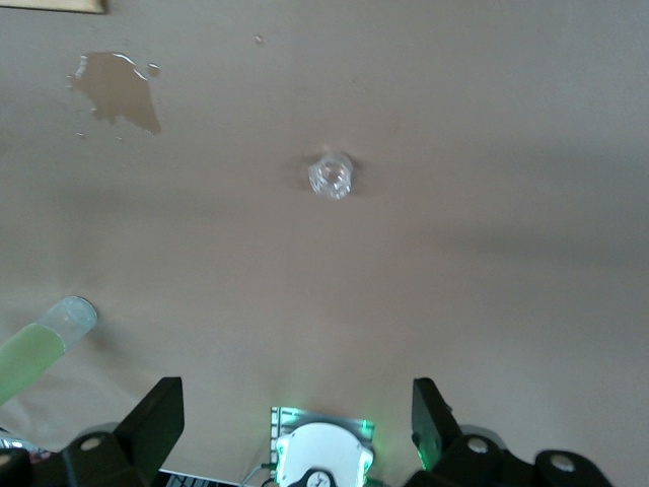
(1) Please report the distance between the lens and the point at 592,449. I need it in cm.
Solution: 68.7 cm.
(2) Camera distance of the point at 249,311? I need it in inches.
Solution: 25.7 in.
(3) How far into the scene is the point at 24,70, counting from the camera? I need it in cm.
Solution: 52.8 cm.
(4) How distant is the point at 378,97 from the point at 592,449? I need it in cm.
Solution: 70.8 cm.
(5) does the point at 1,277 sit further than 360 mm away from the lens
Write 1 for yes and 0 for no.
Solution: 1
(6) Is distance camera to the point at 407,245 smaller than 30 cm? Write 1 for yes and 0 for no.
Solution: 0
